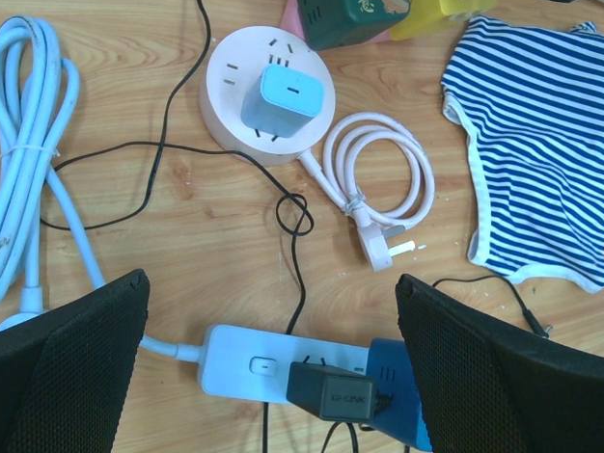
(1) Where is the light blue plug vertically in the frame compared to the black plug adapter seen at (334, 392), up or down?
Solution: up
(2) The black plug adapter must be brought in line with the gripper. Does it move left or right in the image?
Solution: left
(3) Is it true that advancing the gripper 30 centimeters would make its fingertips overshoot the light blue plug?
Solution: yes
